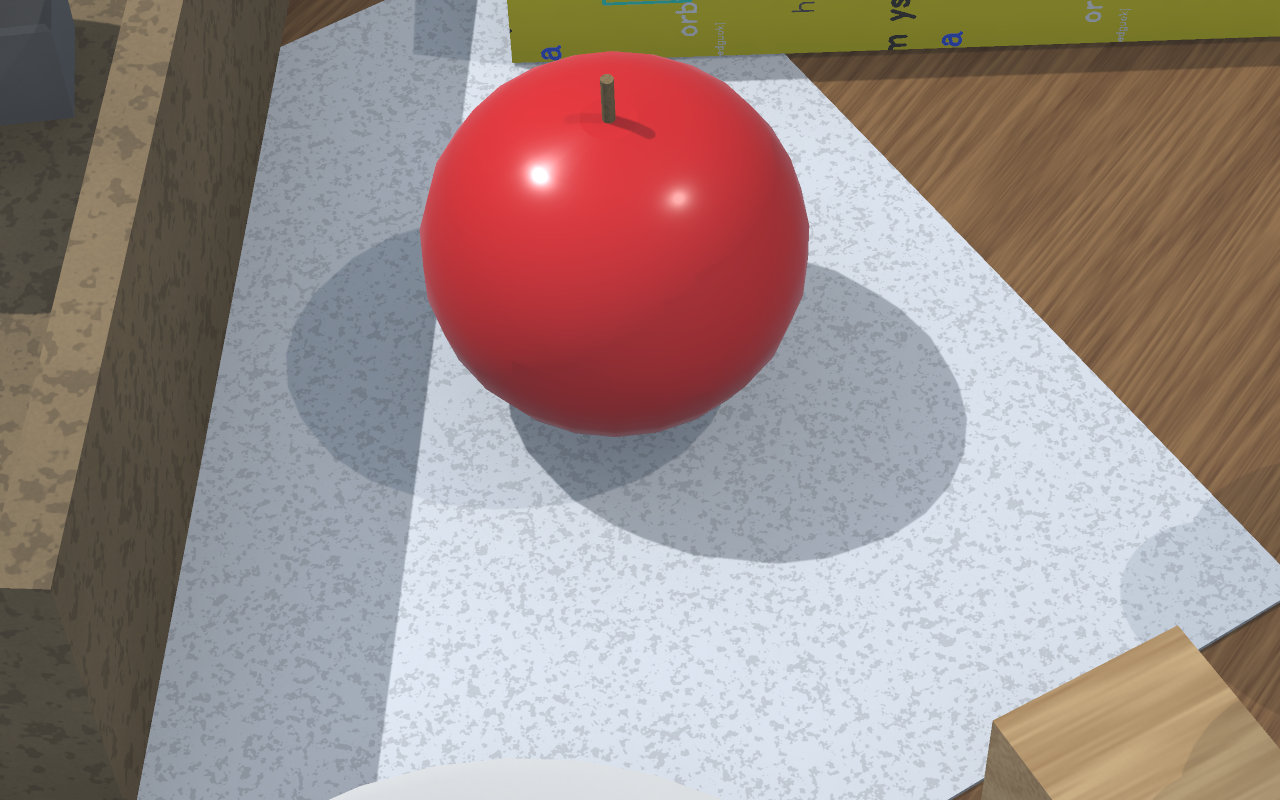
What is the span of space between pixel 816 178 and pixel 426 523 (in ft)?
0.391

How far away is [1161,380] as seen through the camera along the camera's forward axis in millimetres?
546

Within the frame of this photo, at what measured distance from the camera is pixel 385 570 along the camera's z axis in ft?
1.711

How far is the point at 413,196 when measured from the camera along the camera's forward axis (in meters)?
0.581

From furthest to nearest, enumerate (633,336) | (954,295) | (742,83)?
(742,83) → (954,295) → (633,336)

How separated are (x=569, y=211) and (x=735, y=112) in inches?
1.60

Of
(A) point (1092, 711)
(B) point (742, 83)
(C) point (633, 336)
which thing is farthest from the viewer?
(B) point (742, 83)

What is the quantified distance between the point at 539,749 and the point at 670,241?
3.75 inches

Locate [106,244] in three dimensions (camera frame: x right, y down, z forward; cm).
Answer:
(-9.3, -2.7, 47.4)

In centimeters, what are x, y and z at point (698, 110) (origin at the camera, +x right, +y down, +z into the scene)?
(1.1, -5.3, 50.3)

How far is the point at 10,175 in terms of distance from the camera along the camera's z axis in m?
0.584

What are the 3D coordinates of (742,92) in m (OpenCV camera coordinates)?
(0.023, -0.068, 0.598)

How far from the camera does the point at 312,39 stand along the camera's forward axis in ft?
2.007

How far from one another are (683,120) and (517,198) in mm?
34

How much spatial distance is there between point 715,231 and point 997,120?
0.398ft

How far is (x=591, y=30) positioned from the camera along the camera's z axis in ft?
1.959

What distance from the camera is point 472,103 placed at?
1.962 ft

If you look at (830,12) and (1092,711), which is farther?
(830,12)

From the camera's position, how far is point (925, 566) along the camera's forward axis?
519 mm

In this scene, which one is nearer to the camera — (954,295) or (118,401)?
(118,401)

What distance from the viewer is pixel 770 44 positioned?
1.974ft

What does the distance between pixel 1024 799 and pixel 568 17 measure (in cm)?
21.9
